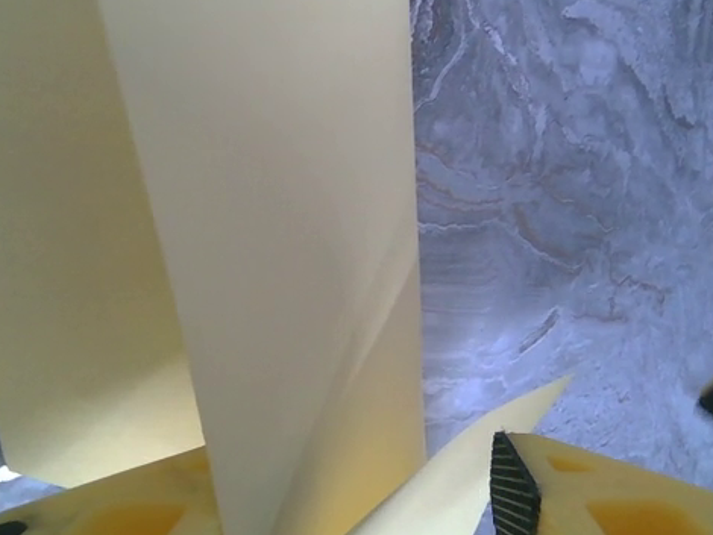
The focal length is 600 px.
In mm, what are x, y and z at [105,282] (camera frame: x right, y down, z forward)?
(-42, 2, 100)

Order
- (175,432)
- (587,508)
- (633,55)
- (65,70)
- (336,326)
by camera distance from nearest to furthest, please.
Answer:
(587,508), (65,70), (175,432), (336,326), (633,55)

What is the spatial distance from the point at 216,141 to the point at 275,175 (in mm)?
14

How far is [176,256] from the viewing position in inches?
4.17

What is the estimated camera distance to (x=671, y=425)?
0.315 m

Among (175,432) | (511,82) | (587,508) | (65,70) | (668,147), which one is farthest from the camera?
(668,147)

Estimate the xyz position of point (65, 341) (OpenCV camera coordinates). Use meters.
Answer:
(-0.047, 0.012, 0.099)

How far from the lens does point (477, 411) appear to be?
188mm

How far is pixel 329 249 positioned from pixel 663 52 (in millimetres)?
175

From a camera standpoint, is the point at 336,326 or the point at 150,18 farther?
the point at 336,326

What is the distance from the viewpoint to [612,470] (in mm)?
74

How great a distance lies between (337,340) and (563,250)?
10.2cm

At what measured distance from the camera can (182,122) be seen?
10.1cm

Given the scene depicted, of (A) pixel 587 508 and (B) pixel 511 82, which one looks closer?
(A) pixel 587 508

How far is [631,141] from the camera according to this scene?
0.720ft

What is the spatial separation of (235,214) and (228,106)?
0.020m

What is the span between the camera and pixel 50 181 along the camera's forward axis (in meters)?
0.091

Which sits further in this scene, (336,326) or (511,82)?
(511,82)

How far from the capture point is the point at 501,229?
0.176 metres

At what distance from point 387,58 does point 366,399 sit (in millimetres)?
81

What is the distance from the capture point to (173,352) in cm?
11.1

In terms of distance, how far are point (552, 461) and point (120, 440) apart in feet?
0.247

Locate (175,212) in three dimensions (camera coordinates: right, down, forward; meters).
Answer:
(-0.031, -0.009, 0.104)
